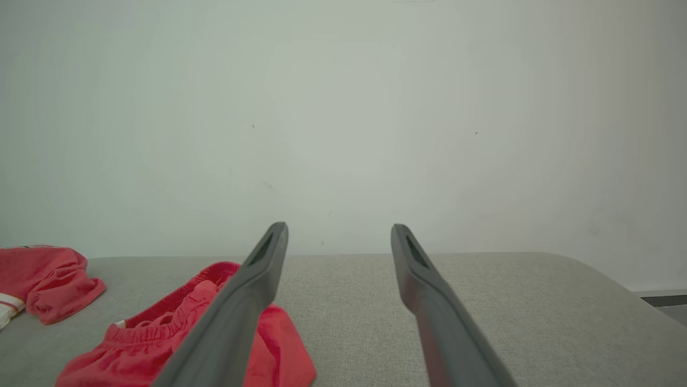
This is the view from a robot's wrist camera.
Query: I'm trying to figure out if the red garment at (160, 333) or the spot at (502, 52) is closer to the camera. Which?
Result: The red garment at (160, 333).
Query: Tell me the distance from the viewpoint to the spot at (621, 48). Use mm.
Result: About 529 mm.
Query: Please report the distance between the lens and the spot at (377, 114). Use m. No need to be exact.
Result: About 0.62 m.
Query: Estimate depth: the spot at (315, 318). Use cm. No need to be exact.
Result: About 30 cm.
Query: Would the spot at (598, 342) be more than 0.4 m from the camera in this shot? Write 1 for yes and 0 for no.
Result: 0
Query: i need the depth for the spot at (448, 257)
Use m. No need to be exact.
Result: About 0.43 m.
